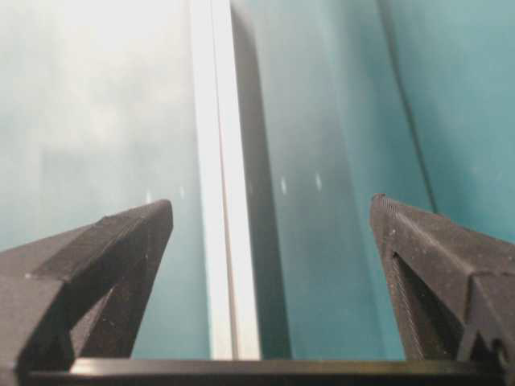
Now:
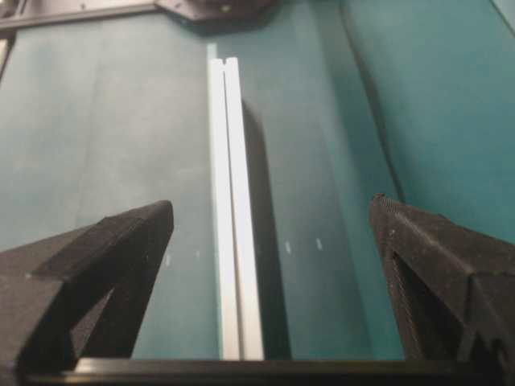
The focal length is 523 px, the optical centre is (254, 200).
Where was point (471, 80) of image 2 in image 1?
out of view
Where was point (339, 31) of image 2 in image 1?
out of view
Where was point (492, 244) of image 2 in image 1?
on the gripper
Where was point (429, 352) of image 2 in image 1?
on the gripper
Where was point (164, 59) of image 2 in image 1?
out of view
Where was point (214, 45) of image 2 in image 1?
out of view
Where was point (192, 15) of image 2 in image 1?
out of view
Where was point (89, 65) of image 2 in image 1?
out of view
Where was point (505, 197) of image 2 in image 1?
out of view
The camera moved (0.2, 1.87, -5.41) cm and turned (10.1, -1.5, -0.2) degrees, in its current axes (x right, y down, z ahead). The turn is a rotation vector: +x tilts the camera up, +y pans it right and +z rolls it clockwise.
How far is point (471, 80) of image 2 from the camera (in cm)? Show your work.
In image 1: out of view, so can't triangulate
Estimated depth ≈ 61.9 cm
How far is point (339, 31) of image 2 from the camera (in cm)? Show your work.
In image 1: out of view, so can't triangulate
Estimated depth ≈ 68.9 cm
